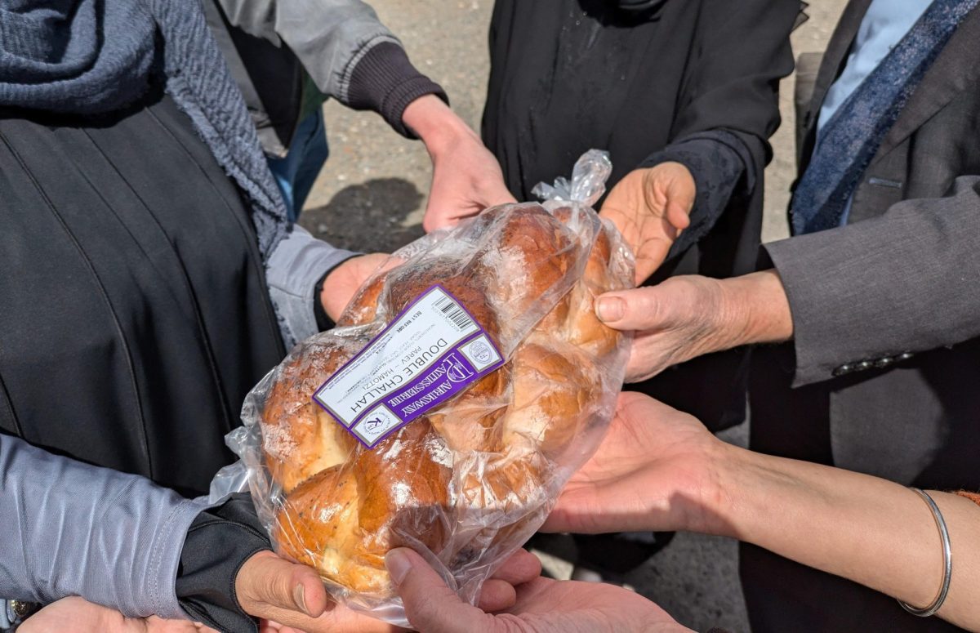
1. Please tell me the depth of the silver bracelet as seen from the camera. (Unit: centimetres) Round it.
48
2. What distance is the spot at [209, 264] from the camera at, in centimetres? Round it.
57
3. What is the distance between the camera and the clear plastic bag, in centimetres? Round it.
48
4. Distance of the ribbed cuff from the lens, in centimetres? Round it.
72
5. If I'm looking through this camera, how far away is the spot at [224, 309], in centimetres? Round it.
58
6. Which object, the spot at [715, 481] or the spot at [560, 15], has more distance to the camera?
spot at [560, 15]
